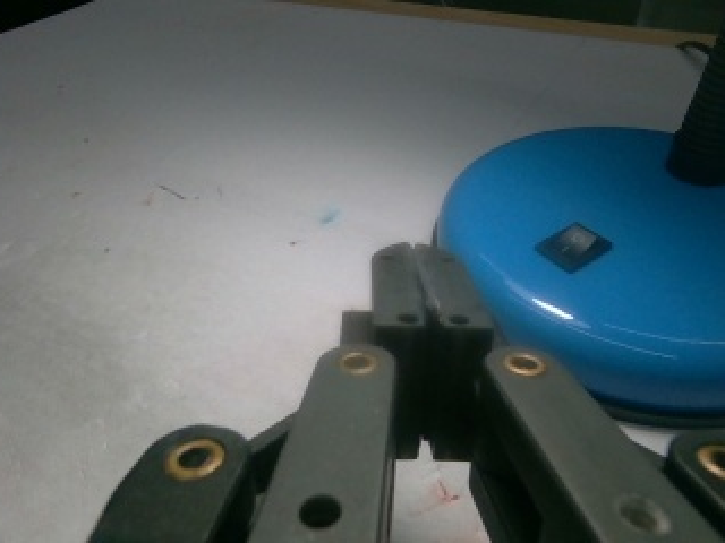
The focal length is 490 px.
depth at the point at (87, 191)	10.2 in
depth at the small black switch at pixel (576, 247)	6.2 in
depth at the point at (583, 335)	5.5 in
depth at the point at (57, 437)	6.1 in
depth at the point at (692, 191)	7.0 in
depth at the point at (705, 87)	6.4 in
